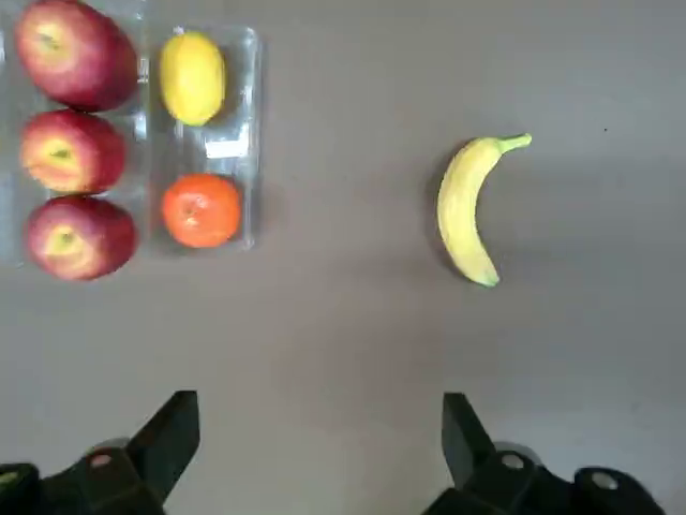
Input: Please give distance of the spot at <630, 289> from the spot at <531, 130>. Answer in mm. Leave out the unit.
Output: 230
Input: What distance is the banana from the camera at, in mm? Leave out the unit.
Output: 448
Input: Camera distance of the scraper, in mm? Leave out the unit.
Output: No scraper visible.
